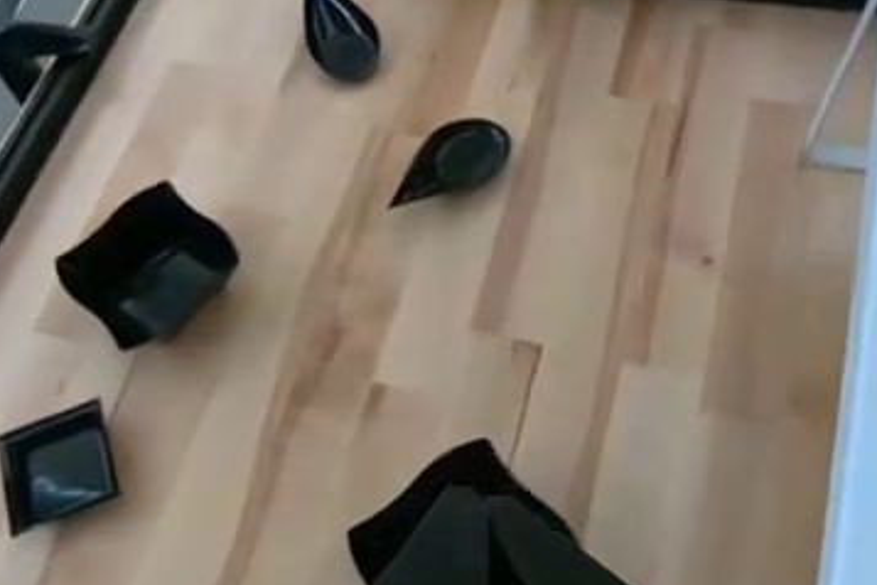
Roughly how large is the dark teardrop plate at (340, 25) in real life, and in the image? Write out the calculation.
True size: about 7.0 cm
Opposite edges: (304, 1), (374, 71)
Apparent size = sqrt((374 - 304)^2 + (71 - 1)^2) = 99 px
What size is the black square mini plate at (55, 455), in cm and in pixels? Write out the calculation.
True size: about 5.8 cm
Opposite edges: (7, 484), (108, 448)
Apparent size = sqrt((108 - 7)^2 + (484 - 448)^2) = 107 px
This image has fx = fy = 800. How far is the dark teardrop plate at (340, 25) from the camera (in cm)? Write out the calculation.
Depth = focal length * true size / apparent size = 800 * 7.0 / 99 = 56.6 cm
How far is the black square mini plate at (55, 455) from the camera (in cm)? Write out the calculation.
Depth = focal length * true size / apparent size = 800 * 5.8 / 107 = 43.4 cm
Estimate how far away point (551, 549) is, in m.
0.086
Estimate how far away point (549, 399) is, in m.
0.431
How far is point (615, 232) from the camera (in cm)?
46.8
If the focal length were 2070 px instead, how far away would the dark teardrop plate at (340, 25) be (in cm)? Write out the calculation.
Depth = focal length * true size / apparent size = 2070 * 7.0 / 99 = 146.4 cm
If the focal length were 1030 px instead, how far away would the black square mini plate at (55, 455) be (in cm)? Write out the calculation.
Depth = focal length * true size / apparent size = 1030 * 5.8 / 107 = 55.8 cm
